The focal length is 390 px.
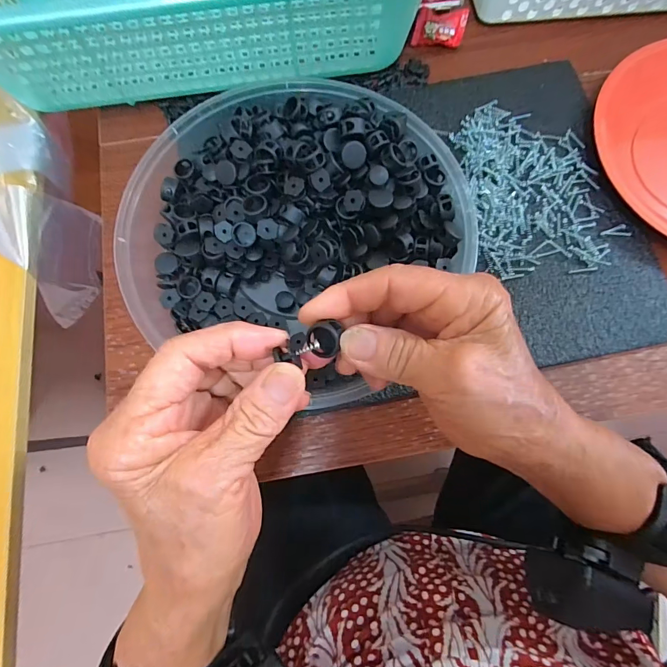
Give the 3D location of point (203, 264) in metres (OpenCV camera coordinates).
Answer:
(-0.091, -0.048, 0.275)

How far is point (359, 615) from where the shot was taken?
28.3 cm

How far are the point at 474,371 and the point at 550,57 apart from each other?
348mm

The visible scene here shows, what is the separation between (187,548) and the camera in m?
0.147

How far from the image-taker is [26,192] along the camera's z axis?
1.037 feet

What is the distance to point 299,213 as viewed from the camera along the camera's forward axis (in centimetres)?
25.6

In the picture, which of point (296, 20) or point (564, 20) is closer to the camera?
point (296, 20)

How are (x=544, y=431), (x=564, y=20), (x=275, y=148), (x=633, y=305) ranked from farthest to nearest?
1. (x=564, y=20)
2. (x=633, y=305)
3. (x=275, y=148)
4. (x=544, y=431)

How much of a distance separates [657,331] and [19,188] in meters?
0.495

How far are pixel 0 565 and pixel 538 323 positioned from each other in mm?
393

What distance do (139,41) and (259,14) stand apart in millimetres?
85

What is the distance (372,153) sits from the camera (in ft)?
0.853

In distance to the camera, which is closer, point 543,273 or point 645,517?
point 645,517

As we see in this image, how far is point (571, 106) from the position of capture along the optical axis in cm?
32.0

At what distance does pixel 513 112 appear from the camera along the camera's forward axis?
0.316 metres

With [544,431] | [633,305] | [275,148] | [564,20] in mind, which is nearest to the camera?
[544,431]

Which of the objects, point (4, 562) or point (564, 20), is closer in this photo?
point (4, 562)

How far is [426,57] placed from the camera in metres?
0.344

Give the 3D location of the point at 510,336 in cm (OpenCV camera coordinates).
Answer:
(7.6, 0.1, 16.6)

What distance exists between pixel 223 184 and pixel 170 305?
0.305 ft

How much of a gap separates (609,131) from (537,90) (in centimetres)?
6.8

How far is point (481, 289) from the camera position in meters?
0.169

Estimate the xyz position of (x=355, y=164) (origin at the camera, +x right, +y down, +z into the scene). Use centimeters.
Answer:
(1.5, -11.1, 25.5)
